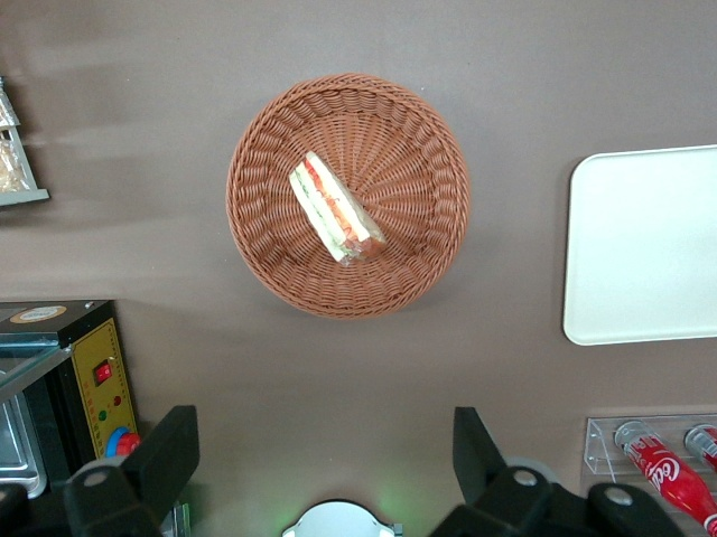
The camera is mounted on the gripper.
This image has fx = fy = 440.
### Need depth of the basket at [415, 169] from the camera. Report lengths in centimeters.
About 55.2 centimeters

### Let me check the distance from the spot at [27, 502] to the basket at [415, 169]. Report lengths in centimeters.
About 50.9 centimeters

### how far away is the spot at [61, 234] from the camera in this shot
Report lengths in centimeters.
About 59.5 centimeters

### Report the point-to-point distance between the spot at [61, 234] and the spot at [252, 335]. Report lengths in centimeters.
About 29.6 centimeters

### distance camera the spot at [562, 99]
Report lengths in centimeters.
About 53.6 centimeters

### Could you estimate how far the spot at [252, 335] is from the camera? Report lengths in centimeters.
About 63.1 centimeters

### What's the range from the camera to the spot at [549, 252]? Report lengths in centimeters.
About 58.9 centimeters

### dist the spot at [562, 99] to the spot at [189, 25]? Report lengths in centimeters.
About 46.5 centimeters

